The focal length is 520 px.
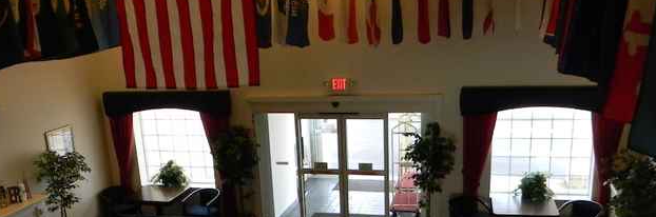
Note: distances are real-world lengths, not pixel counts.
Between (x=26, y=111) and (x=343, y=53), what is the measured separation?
5.14 m

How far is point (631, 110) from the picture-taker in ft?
10.5

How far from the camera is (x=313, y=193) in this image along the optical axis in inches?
375

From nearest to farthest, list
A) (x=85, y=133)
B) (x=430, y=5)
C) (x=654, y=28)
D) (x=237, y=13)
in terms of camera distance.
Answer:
(x=654, y=28) < (x=237, y=13) < (x=430, y=5) < (x=85, y=133)

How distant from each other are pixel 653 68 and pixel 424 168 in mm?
5428

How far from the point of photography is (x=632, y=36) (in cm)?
326

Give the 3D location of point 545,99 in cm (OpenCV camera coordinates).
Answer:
(322, -13, 783)

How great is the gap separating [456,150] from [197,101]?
447 cm

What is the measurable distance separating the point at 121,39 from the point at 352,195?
219 inches

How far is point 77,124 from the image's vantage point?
9083 millimetres

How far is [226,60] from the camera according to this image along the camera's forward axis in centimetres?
513

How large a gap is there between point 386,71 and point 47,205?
598 centimetres

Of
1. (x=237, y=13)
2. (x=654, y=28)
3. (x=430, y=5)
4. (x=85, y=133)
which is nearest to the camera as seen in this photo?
(x=654, y=28)

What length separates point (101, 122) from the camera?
970cm

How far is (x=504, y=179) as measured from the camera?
870cm

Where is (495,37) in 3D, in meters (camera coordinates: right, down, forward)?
(2.51, -1.07, 7.94)

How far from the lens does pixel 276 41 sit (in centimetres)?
634

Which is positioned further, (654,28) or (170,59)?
(170,59)

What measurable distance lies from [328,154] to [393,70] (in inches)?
75.4

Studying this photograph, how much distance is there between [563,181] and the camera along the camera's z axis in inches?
335

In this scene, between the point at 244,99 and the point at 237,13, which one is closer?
the point at 237,13

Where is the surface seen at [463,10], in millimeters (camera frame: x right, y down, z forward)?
(1903, -1387, 7399)

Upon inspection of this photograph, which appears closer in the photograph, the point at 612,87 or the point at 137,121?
the point at 612,87
